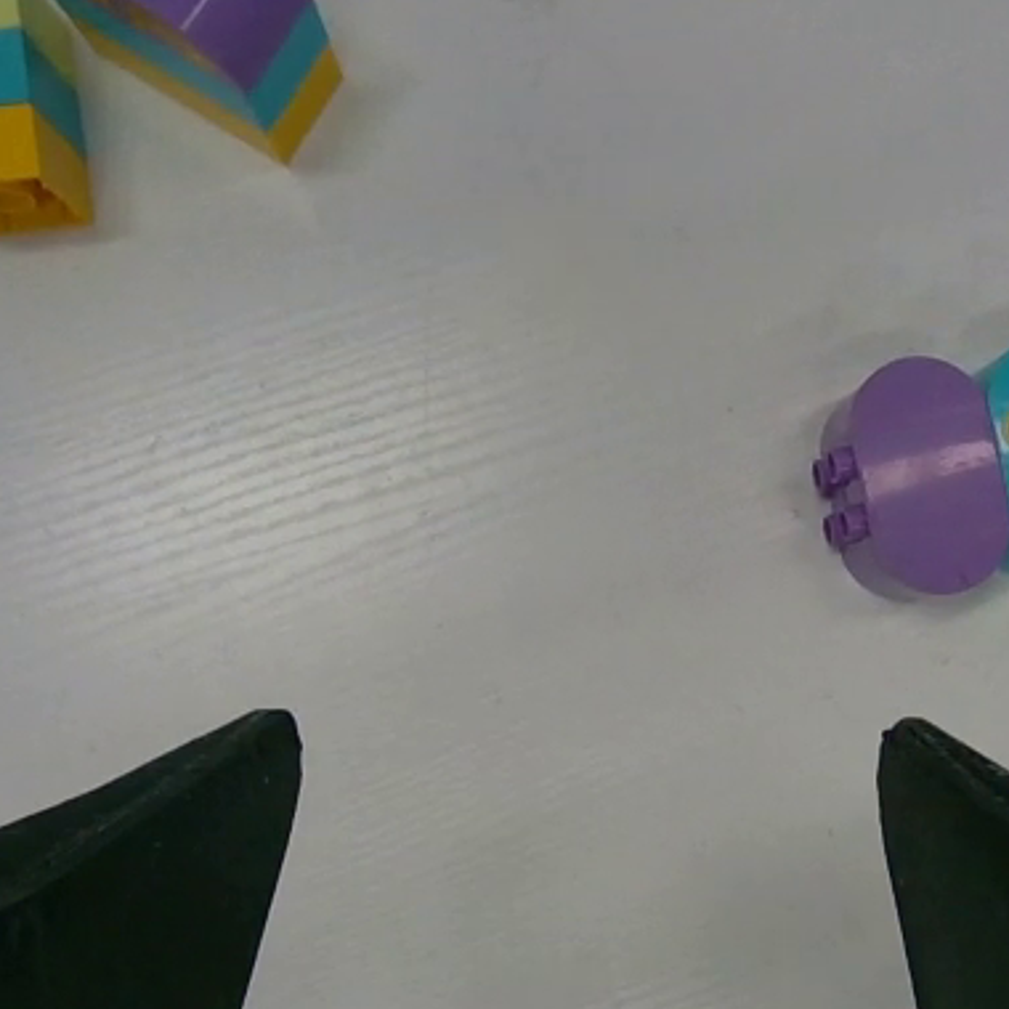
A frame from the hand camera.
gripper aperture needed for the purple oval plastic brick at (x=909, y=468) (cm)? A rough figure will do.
5 centimetres
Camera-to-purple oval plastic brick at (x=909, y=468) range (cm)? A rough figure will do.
27 centimetres
